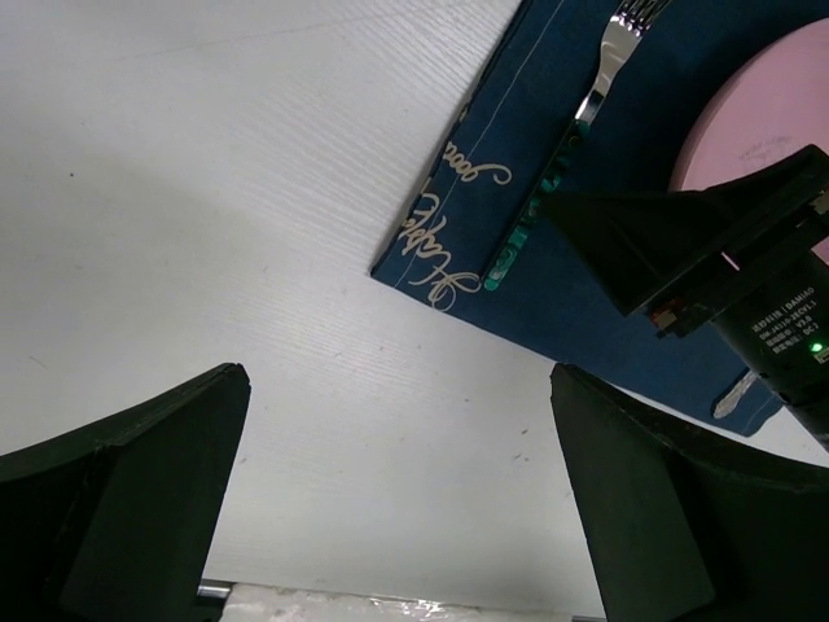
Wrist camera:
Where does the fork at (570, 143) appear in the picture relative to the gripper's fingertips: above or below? above
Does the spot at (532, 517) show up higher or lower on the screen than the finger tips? lower
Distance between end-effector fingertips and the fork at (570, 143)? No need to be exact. approximately 9 inches
